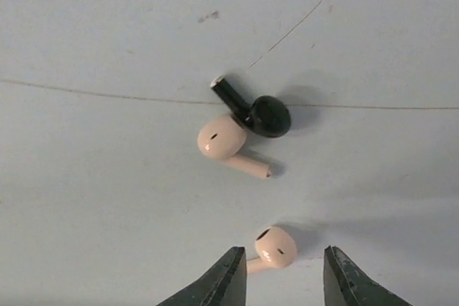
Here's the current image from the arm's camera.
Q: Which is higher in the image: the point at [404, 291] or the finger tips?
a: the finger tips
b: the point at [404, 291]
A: a
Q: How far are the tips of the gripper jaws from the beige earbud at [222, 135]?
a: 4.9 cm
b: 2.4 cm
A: a
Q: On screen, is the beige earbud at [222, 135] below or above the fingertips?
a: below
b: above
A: b
